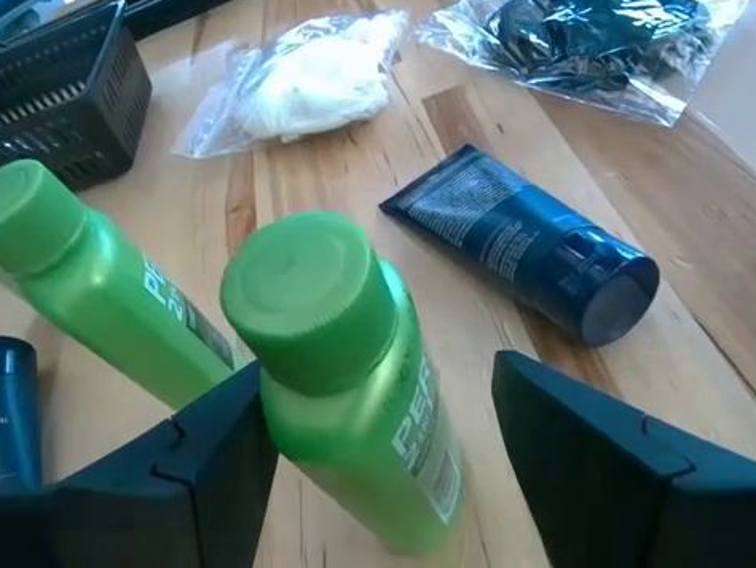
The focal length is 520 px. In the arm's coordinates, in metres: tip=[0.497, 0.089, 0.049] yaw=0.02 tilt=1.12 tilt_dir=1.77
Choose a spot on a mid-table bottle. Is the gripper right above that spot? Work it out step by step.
Mid-table bottle: at (354, 391)
Spot straight below the gripper: (398, 369)
Offset right in the picture: about 0.001 m
Offset up in the picture: about -0.022 m
Picture right, in the arm's axes = (cos(yaw), sin(yaw)) = (cos(0.02), sin(0.02)) = (1.000, 0.020)
Picture up, in the arm's axes = (-sin(yaw), cos(yaw)) = (-0.020, 1.000)
Move = offset right * picture right + offset up * picture up = 0.001 * (1.000, 0.020) + (-0.022) * (-0.020, 1.000) = (0.001, -0.022) m
Target = tip + move = (0.497, 0.089) + (0.001, -0.022) = (0.498, 0.067) m
Distance to move = sqrt(0.001^2 + (-0.022)^2) = 0.022 m
Lined up (within 0.02 m)? 0.022 >= 0.02, so no
